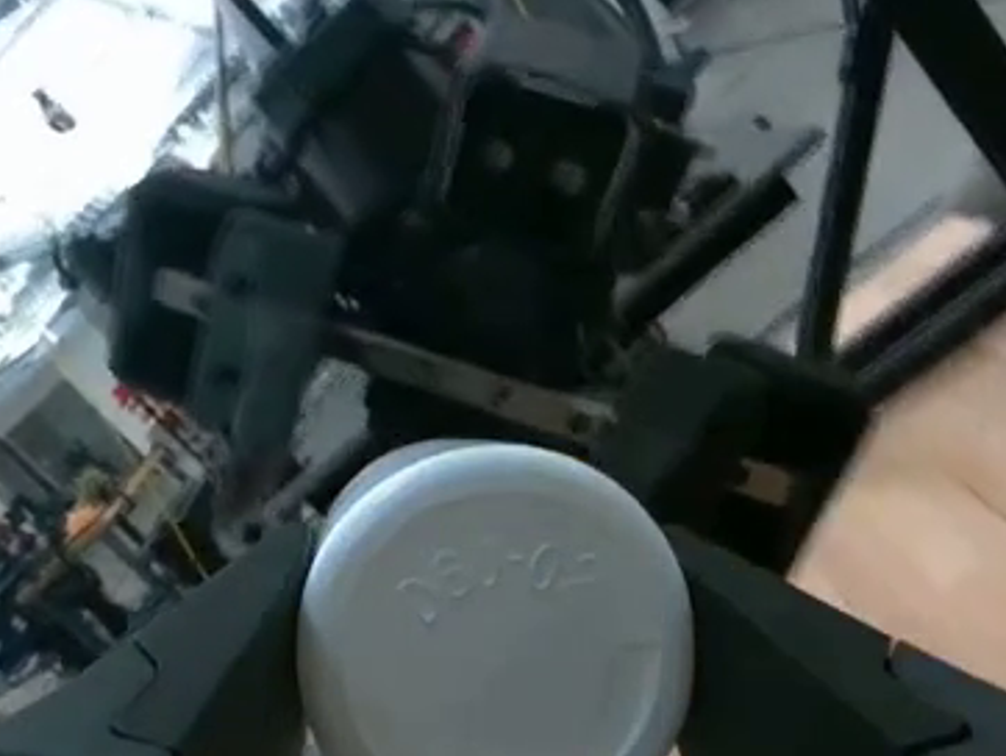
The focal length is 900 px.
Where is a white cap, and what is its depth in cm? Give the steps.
Position in the image: (496, 604)
Opposite edges: (298, 647), (690, 647)
Size in the image = 690 − 298 = 392 px
Physical size ≈ 3.7 cm
Depth = focal length × physical size / size in the image = 900 × 3.7 / 392 = 8.5 cm
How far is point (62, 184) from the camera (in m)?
4.361
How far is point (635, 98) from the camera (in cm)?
20.7
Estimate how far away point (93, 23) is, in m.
3.860
